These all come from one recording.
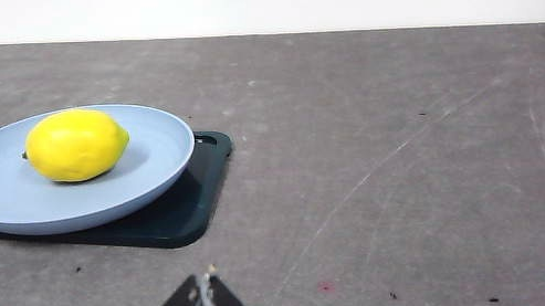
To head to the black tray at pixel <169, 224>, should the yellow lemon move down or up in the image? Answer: down
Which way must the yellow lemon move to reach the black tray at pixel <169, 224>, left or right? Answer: right
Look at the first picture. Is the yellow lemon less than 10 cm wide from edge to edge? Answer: Yes
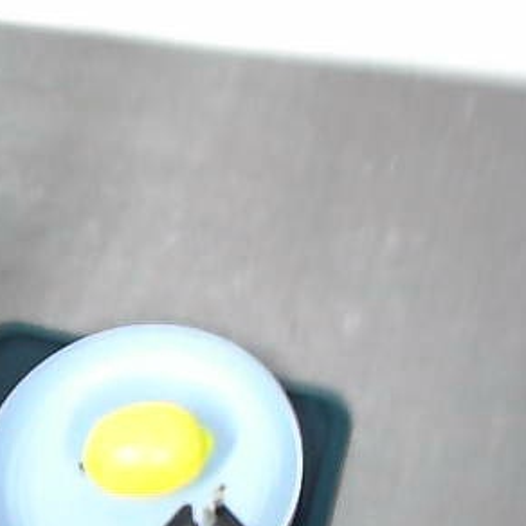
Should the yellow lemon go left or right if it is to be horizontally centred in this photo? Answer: right
